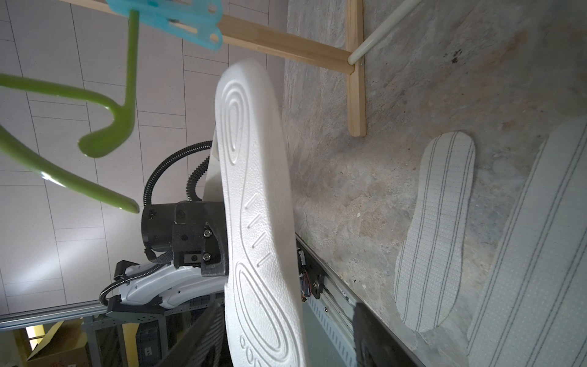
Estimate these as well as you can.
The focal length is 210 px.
1. Which horizontal direction in the image must a gripper holding the insole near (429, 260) go to deliver it to the blue clothespin, left or right?
Left
2. Taking x to grow rightward, would the offset dx = x_centre - x_object for the insole be negative or positive?
Negative
3. A laser rangefinder at the camera fires one pulse that strikes both the insole and the blue clothespin. Does the reflection off the insole come back later?
Yes
